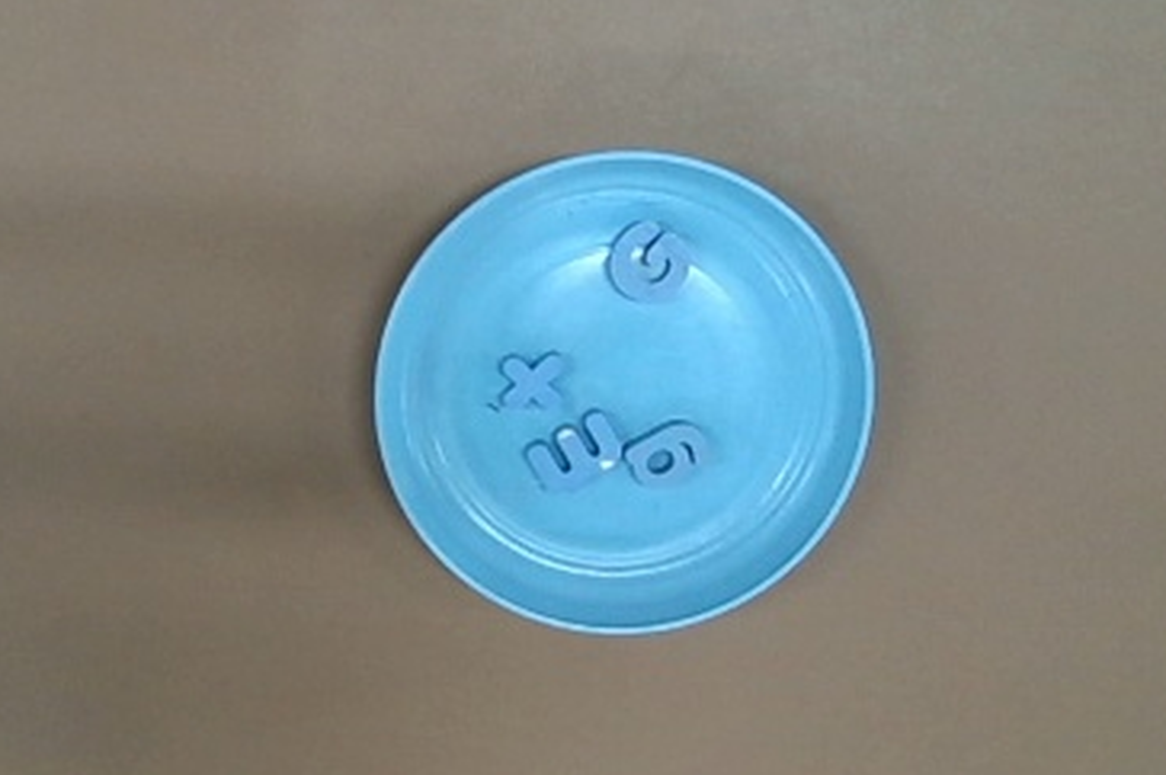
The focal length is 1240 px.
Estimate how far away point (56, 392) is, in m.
0.529
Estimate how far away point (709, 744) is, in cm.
55.3
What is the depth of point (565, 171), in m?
0.477
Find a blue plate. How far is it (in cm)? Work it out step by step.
Location: (626, 369)
Edge pixels: (376, 392), (872, 392)
Apparent size = 872 - 376 = 496 px
Real size ≈ 19.7 cm
Depth = focal length · real size / apparent size = 1240 · 19.7 / 496 = 49.2 cm
